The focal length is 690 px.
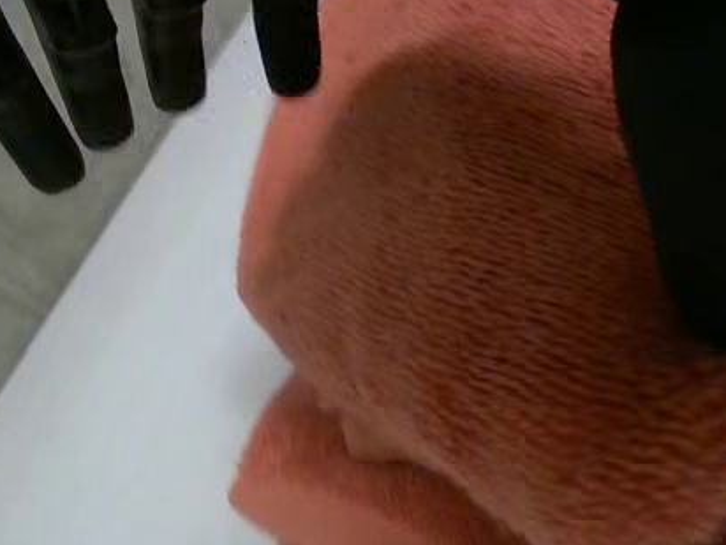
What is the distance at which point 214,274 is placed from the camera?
375 millimetres

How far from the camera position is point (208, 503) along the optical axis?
10.10 inches

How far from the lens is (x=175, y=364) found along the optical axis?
343 mm

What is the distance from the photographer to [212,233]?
0.410 meters

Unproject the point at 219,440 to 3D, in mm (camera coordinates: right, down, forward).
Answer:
(-59, 69, 277)

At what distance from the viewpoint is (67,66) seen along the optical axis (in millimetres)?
138

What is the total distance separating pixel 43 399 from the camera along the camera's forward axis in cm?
45.5

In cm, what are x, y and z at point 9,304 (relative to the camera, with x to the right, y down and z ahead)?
(-29.3, 2.6, 54.8)

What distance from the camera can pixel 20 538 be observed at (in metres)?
0.350

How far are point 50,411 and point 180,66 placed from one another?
1.139ft

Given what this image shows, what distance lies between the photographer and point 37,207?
561mm

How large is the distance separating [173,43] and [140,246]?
0.366 m

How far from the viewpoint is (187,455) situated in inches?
11.24

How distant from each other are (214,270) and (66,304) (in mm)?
236

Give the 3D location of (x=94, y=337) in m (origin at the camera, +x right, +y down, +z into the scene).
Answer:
(-0.181, 0.044, 0.449)

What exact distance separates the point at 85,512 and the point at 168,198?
259 millimetres

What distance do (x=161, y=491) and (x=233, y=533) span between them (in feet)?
0.201

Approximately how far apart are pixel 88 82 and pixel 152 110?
1.652 ft
